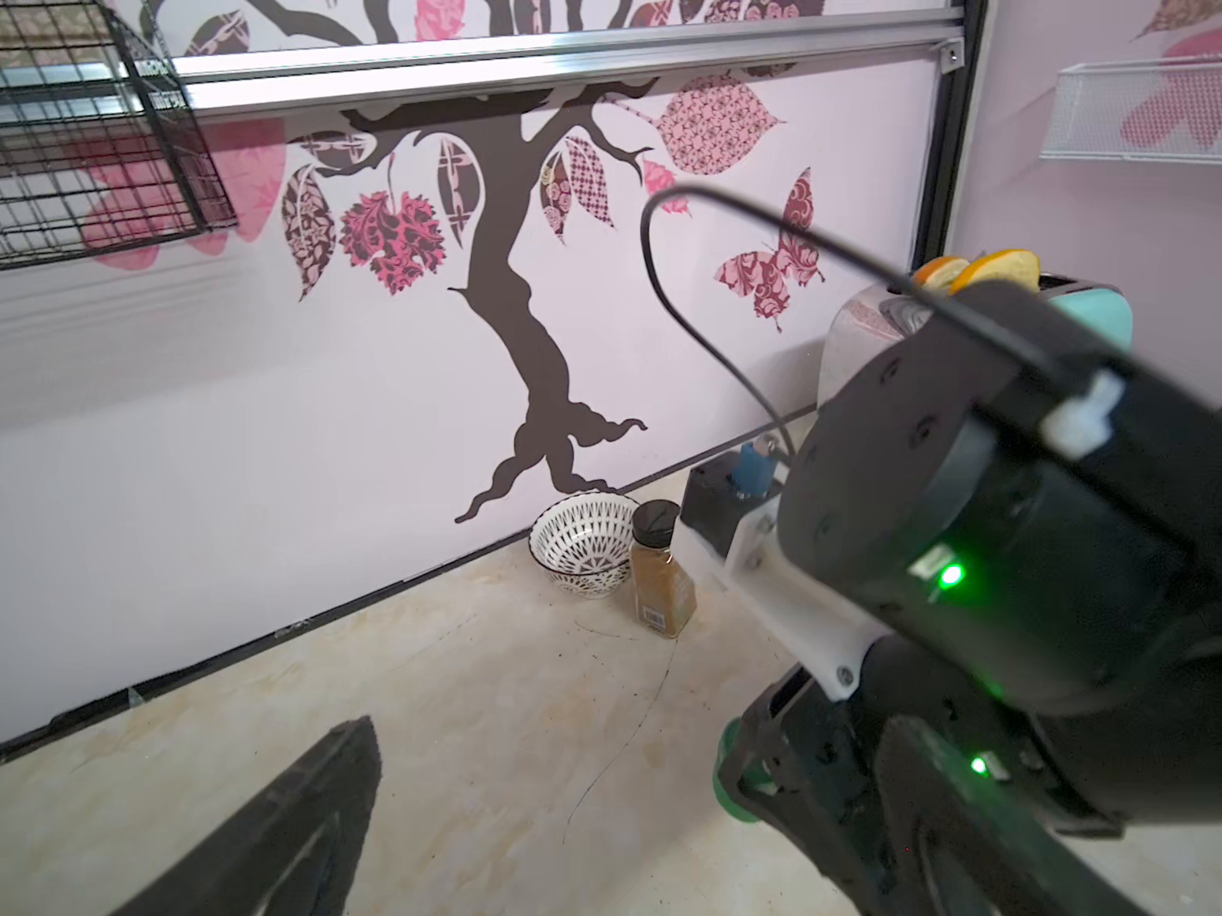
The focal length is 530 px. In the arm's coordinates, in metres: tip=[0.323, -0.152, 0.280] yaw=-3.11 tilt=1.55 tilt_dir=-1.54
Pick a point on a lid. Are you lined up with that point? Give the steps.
Lid: pixel (653, 520)
Spot straight below the gripper: below the image
Offset right in the image ≈ 0.009 m
Offset up in the image ≈ 0.289 m
Image right, in the arm's axes = (cos(yaw), sin(yaw)) = (cos(-3.11), sin(-3.11)) = (-1.000, -0.032)
Image up, in the arm's axes = (-sin(yaw), cos(yaw)) = (0.032, -1.000)
Move = offset right * image right + offset up * image up = 0.009 * (-1.000, -0.032) + 0.289 * (0.032, -1.000) = (0.000, -0.289) m
Target = tip + move = (0.323, -0.152) + (0.000, -0.289) = (0.323, -0.441) m
Distance to move = sqrt(0.000^2 + (-0.289)^2) = 0.289 m
Lined up (within 0.02 m)? 0.289 >= 0.02, so no
